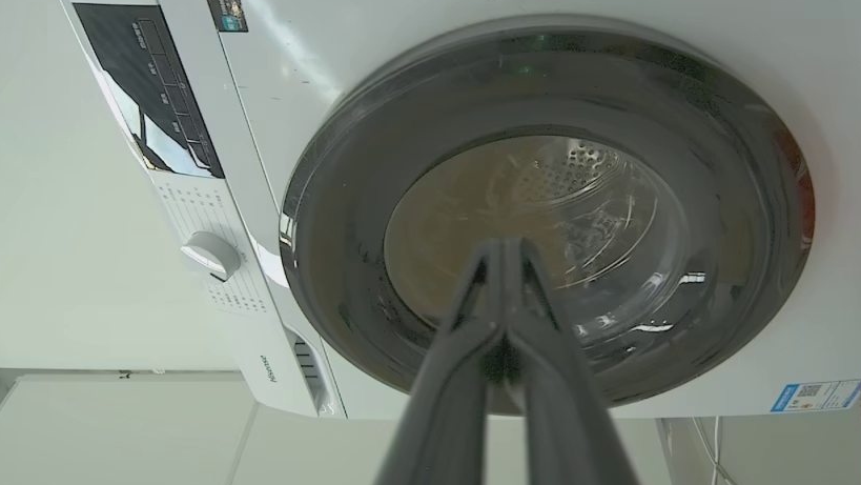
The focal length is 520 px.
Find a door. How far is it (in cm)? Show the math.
Pixel: (755, 198)
Edges: (289, 192), (810, 224)
Size in pixels = sqrt((810 - 289)^2 + (224 - 192)^2) = 522 px
Real size ≈ 44.6 cm
Distance from the camera = focal length * real size / size in pixels = 520 * 44.6 / 522 = 44.4 cm
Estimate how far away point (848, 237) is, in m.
0.520
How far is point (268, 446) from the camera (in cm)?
140.4
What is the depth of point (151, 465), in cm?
136.1
